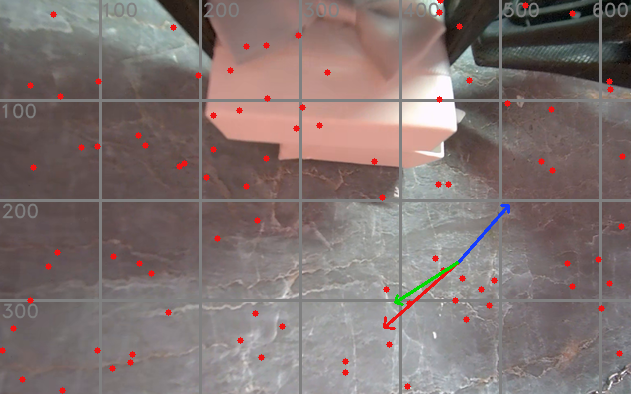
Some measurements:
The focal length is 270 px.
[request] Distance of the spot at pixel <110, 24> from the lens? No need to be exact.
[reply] around 13 cm
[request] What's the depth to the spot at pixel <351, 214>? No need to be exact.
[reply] around 14 cm
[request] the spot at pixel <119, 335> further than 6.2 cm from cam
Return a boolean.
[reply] true
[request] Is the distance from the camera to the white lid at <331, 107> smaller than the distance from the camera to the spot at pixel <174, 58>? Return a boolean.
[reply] true
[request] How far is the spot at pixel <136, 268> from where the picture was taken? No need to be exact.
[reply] around 13 cm
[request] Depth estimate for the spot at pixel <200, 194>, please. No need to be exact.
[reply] around 13 cm
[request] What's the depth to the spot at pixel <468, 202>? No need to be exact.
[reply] around 16 cm
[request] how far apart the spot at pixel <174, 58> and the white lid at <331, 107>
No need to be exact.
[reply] around 9 cm
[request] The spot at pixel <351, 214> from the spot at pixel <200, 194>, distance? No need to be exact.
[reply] around 7 cm
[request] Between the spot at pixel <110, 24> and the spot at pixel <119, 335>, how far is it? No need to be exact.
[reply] around 12 cm
